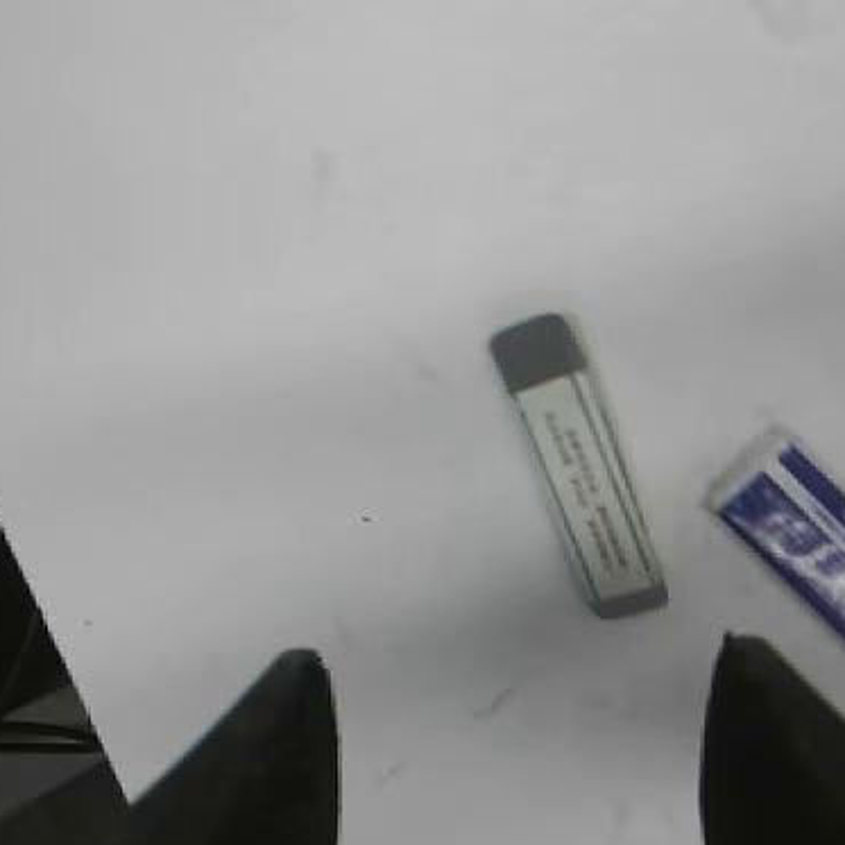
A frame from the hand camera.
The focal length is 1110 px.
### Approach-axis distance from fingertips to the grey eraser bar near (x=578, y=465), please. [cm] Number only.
9.9

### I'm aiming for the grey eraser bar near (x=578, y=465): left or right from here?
right

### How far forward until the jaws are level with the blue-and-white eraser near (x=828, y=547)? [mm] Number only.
90

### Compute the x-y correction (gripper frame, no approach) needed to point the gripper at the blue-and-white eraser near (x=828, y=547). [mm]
60 to the right, 23 down

